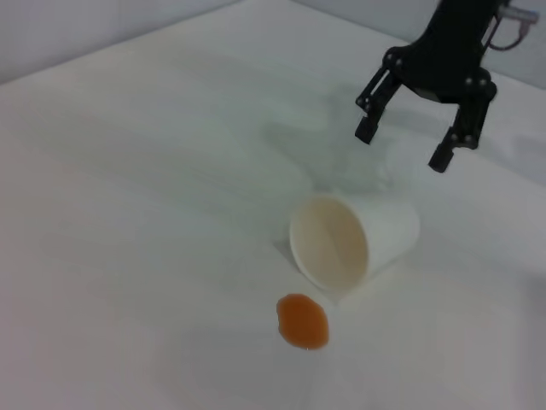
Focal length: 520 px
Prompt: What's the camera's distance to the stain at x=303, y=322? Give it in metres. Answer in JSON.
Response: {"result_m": 0.353}

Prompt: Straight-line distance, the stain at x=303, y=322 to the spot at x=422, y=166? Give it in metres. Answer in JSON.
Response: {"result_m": 0.278}

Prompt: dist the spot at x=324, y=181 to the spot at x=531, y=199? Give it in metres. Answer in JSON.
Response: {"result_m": 0.228}

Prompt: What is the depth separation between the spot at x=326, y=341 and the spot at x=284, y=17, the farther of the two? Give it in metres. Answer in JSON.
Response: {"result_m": 0.524}

